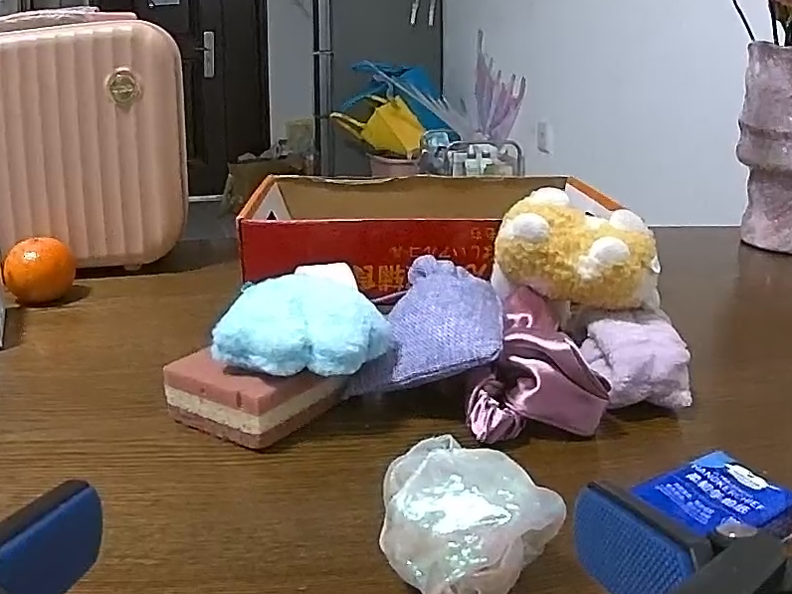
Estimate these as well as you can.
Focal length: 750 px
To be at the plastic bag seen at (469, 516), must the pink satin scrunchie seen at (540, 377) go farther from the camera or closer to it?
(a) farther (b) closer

b

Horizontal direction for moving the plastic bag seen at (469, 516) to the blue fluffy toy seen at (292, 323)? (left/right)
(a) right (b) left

b

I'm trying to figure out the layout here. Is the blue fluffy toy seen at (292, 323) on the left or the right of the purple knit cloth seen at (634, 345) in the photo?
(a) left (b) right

a

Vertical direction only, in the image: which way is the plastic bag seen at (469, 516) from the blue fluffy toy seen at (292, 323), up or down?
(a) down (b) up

a

